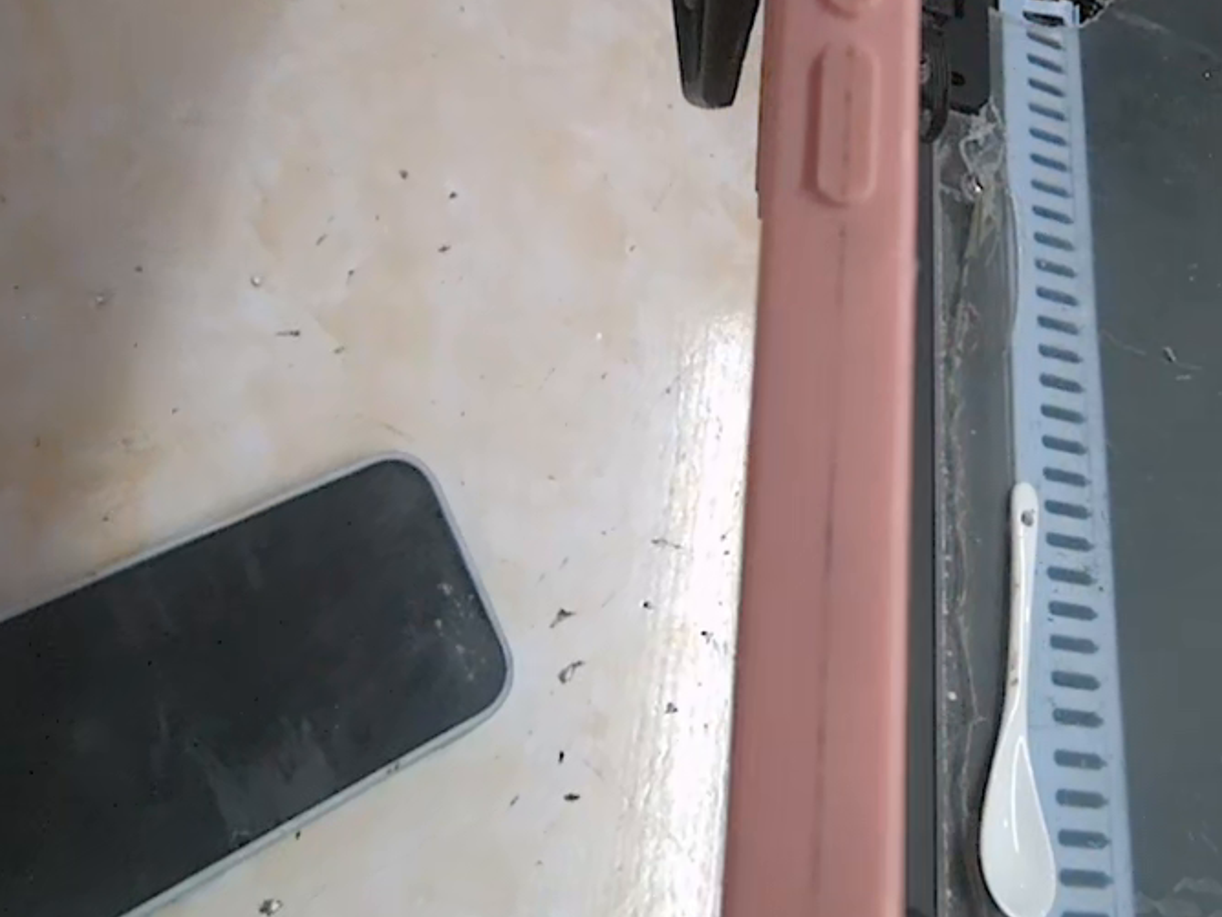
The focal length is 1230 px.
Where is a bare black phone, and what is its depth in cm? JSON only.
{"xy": [44, 773], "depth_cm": 28.5}
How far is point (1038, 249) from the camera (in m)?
0.468
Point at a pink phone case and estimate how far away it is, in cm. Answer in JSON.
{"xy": [813, 857], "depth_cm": 7.1}
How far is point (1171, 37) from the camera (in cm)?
54.5
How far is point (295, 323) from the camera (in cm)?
35.4
